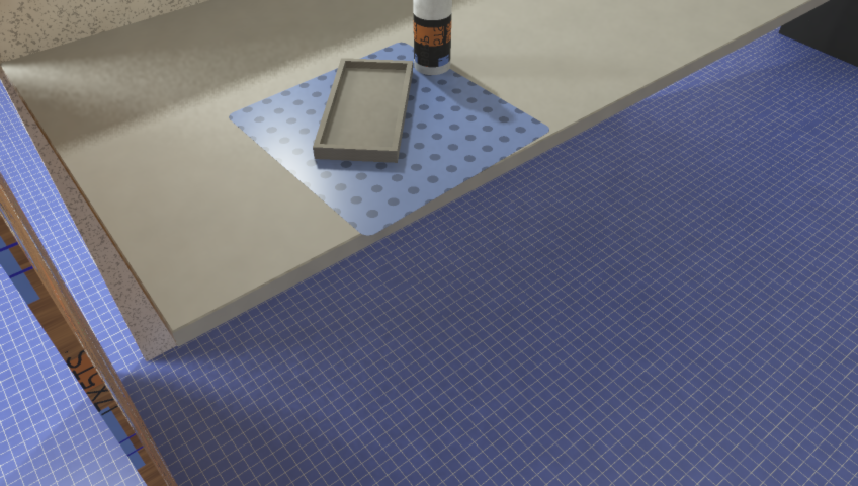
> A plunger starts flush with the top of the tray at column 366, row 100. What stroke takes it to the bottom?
1.3 centimeters
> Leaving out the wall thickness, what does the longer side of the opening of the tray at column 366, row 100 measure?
23.5 centimeters
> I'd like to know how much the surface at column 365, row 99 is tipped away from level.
0 deg
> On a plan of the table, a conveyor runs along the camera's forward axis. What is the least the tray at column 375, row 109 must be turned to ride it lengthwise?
4 deg
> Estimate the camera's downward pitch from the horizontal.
45 deg
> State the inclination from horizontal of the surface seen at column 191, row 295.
0 deg
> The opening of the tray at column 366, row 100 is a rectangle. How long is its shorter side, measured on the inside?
10.6 centimeters
